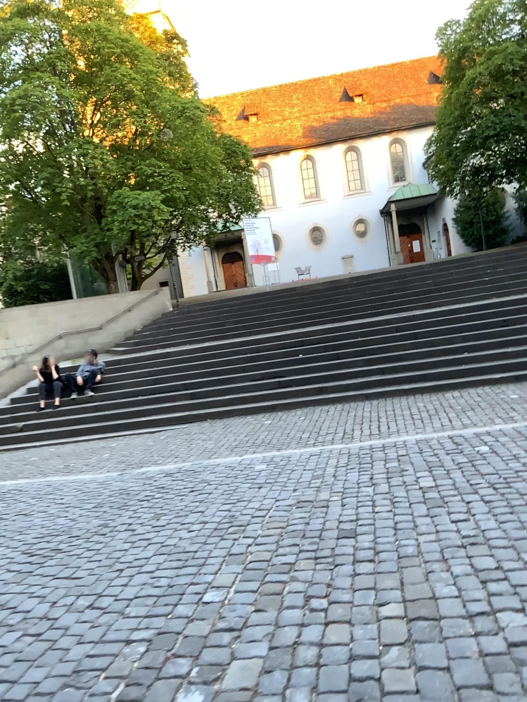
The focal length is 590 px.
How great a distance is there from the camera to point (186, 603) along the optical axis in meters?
3.12

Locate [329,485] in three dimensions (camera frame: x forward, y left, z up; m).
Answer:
(5.00, -0.57, -1.21)

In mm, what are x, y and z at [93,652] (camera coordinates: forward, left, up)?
(2770, 797, -1460)

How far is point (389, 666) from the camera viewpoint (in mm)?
2283

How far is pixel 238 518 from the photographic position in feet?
14.7

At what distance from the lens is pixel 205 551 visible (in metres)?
3.86

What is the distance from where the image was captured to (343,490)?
4773 millimetres

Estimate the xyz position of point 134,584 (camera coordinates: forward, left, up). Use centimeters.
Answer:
(349, 76, -143)

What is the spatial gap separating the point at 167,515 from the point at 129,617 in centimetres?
176

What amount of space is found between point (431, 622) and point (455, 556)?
708 millimetres

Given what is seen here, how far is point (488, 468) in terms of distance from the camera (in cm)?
475

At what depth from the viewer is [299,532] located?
396 centimetres

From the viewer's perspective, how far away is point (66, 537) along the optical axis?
4688mm

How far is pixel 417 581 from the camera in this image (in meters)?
2.96
